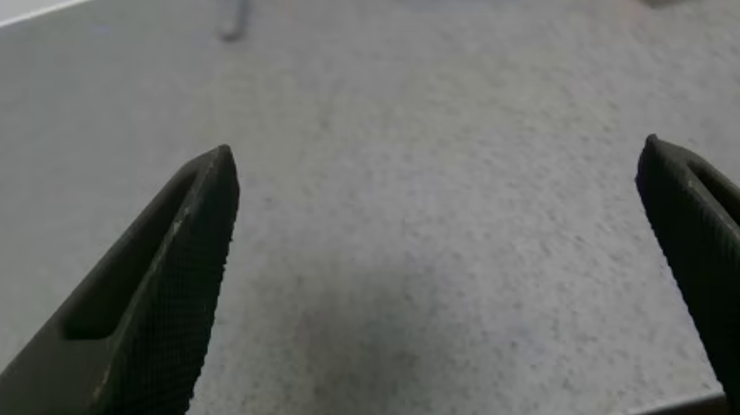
How far back is the point at (101, 92) relative to the point at (456, 307), as seen by the camera? In centimetres, please. Number only. Answer: 17.6
Which is closer: the point at (298, 271), the point at (509, 362)? Answer: point at (509, 362)
Distance of the point at (483, 231) from the lens? In centimetres, please. Number only. Answer: 40.9
Quick one: depth of the point at (385, 300)? In centimetres, please. Number only. Answer: 40.3
